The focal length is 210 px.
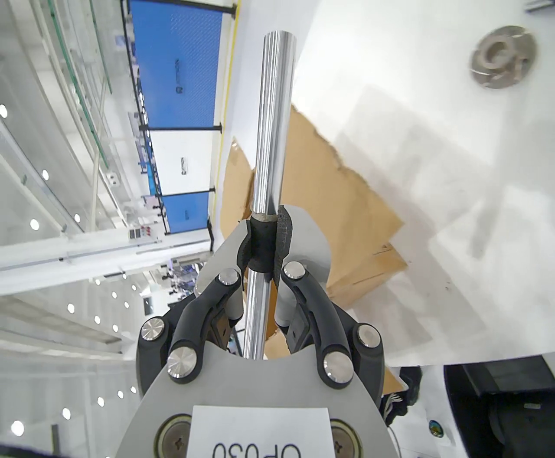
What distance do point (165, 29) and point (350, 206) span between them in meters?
2.932

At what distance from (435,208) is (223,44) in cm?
304.2

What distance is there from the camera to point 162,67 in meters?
2.313

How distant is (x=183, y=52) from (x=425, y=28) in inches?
113.70

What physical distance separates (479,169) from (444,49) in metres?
0.142

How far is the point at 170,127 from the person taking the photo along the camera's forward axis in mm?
2949

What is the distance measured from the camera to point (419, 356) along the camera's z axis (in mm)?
294

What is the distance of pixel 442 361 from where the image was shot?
261 mm

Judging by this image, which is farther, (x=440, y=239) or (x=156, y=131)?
(x=156, y=131)

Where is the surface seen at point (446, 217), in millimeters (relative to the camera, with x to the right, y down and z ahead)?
(222, -5, 239)

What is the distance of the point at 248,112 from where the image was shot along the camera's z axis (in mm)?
2264

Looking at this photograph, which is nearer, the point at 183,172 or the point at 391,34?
the point at 391,34

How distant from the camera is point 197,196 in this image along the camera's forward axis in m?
4.202

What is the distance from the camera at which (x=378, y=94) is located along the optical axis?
292 millimetres

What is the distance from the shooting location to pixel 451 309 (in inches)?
9.69

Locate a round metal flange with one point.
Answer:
[502,57]

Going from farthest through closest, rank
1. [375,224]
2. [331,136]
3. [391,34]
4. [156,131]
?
1. [156,131]
2. [331,136]
3. [391,34]
4. [375,224]

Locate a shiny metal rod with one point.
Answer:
[275,121]

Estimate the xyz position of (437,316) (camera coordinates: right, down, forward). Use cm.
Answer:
(23.5, 13.0, 26.4)
